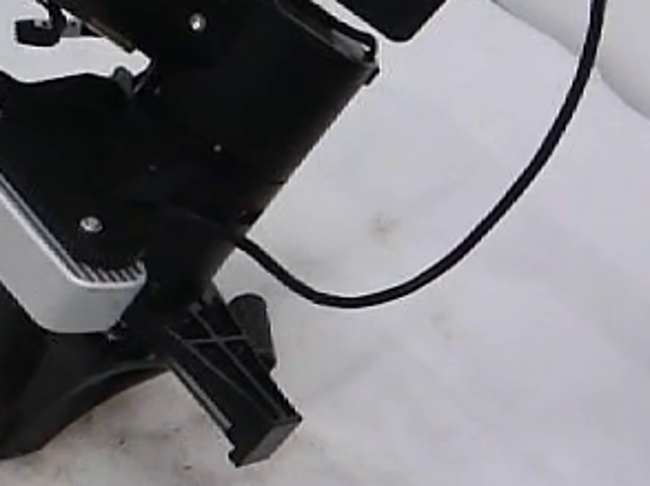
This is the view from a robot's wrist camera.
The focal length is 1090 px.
* **the spot at pixel (313, 345) range from camera:** 497 millimeters
* **the spot at pixel (555, 453) range from camera:** 517 millimeters
* **the spot at pixel (327, 225) range from camera:** 570 millimeters
